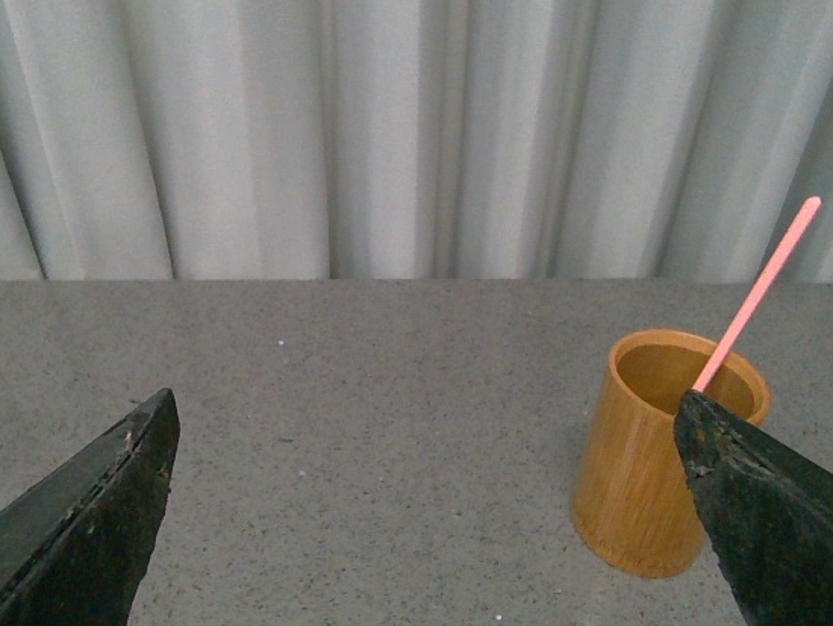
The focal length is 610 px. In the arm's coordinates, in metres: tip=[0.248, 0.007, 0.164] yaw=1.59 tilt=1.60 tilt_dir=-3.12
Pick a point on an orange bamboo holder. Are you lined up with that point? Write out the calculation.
Orange bamboo holder: pixel (661, 458)
Going straight down, the gripper lands: below the image
Offset right in the image ≈ 0.141 m
Offset up in the image ≈ 0.152 m
Image right, in the arm's axes = (cos(yaw), sin(yaw)) = (cos(1.59), sin(1.59)) = (-0.019, 1.000)
Image up, in the arm's axes = (-sin(yaw), cos(yaw)) = (-1.000, -0.019)
Move = offset right * image right + offset up * image up = 0.141 * (-0.019, 1.000) + 0.152 * (-1.000, -0.019) = (-0.155, 0.138) m
Target = tip + move = (0.248, 0.007) + (-0.155, 0.138) = (0.093, 0.145) m
Distance to move = sqrt((-0.155)^2 + 0.138^2) = 0.208 m
Lined up (within 0.02 m)? 0.208 >= 0.02, so no
